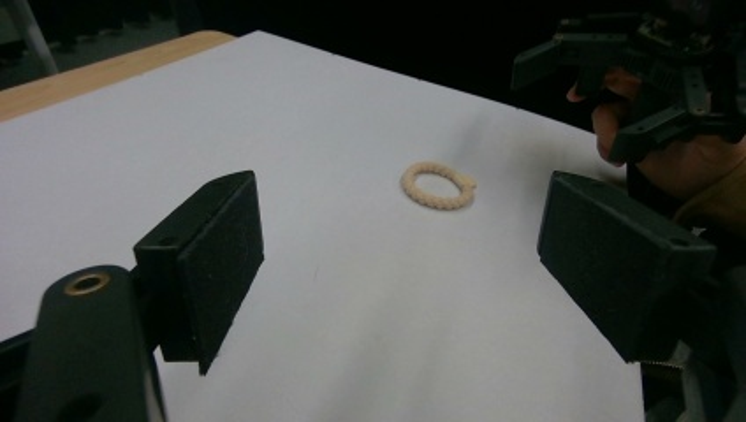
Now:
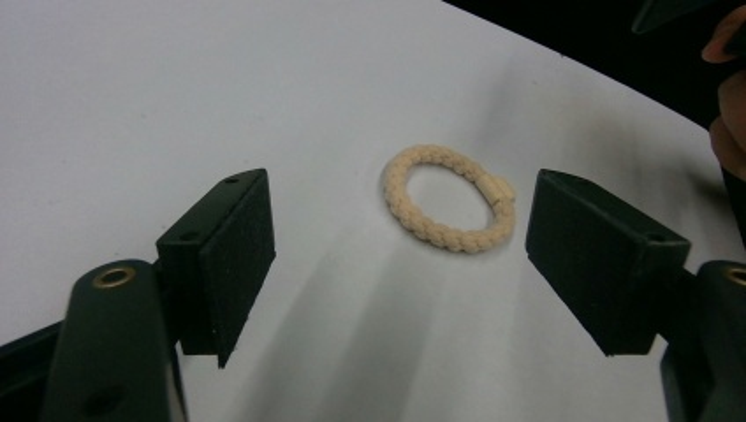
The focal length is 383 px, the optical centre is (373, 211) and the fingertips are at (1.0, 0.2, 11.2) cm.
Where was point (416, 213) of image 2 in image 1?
[418, 192]
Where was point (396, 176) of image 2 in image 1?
[409, 178]
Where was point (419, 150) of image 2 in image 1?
[420, 164]
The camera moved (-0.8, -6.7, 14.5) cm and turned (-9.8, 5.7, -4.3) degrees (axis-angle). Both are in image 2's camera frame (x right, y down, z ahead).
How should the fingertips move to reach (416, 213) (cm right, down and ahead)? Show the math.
Match in image 1: (418, 192)
Lens distortion: small
Without the rotation = (418, 192) rotated by (9.8, -5.7, 4.3) degrees = (384, 128)
Parallax in y = 128 − 213 = -85 px
Pixels from centre = 128 − 211 = -83 px
Depth = (focal length × move down − pixels from centre × move ahead) / parallax = (383 × (-6.7) − (-83) × 14.5) / (-85) = (-2566.1 − (-1203.5)) / (-85) = -1362.6 / (-85) = 16.0 cm
Right of the camera = (x − centre x) × depth / focal length = (416 − 373) × 16.0 / 383 = 1.8 cm
Down from the camera = (y − centre y) × depth / focal length = (213 − 211) × 16.0 / 383 = 0.1 cm
From the fingertips = (right, down, depth) − fingertips = (1.8, 0.1, 16.0) − (1.0, 0.2, 11.2) = (0.8, -0.1, 4.8) cm
Between the fingers? no
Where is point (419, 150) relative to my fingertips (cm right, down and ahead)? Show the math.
Match in image 1: (420, 164)
Lens distortion: small
Without the rotation = (420, 164) rotated by (9.8, -5.7, 4.3) degrees = (389, 98)
Parallax in y = 98 − 150 = -52 px
Pixels from centre = 98 − 211 = -113 px
Depth = (focal length × move down − pixels from centre × move ahead) / parallax = (383 × (-6.7) − (-113) × 14.5) / (-52) = (-2566.1 − (-1638.5)) / (-52) = -927.6 / (-52) = 17.8 cm
Right of the camera = (x − centre x) × depth / focal length = (419 − 373) × 17.8 / 383 = 2.1 cm
Down from the camera = (y − centre y) × depth / focal length = (150 − 211) × 17.8 / 383 = -2.8 cm
From the fingertips = (right, down, depth) − fingertips = (2.1, -2.8, 17.8) − (1.0, 0.2, 11.2) = (1.1, -3.0, 6.6) cm
Between the fingers? no
